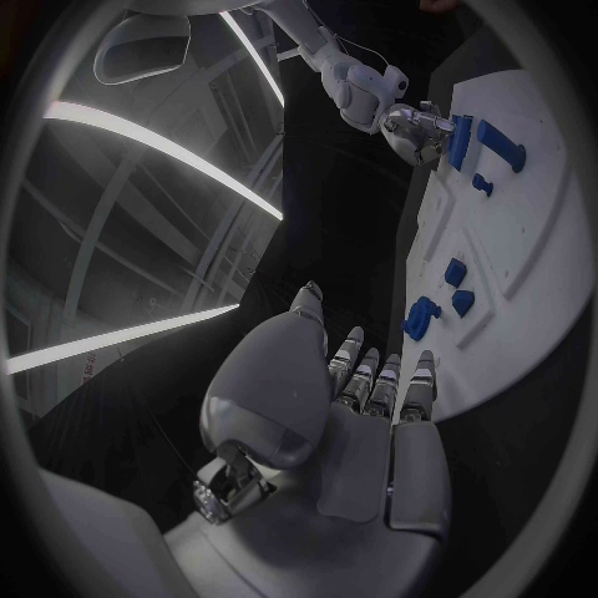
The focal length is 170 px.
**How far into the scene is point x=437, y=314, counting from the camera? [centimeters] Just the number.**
14

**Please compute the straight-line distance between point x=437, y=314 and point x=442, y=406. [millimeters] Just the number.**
76

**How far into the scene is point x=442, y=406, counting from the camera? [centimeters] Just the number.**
11

